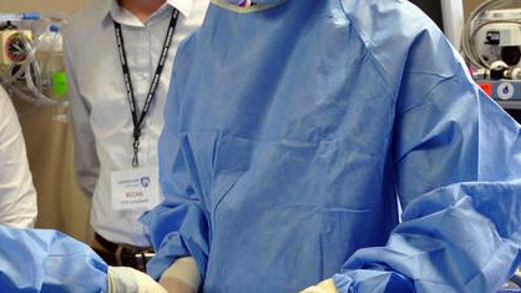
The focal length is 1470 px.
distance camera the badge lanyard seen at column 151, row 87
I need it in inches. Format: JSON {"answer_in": 112.5}
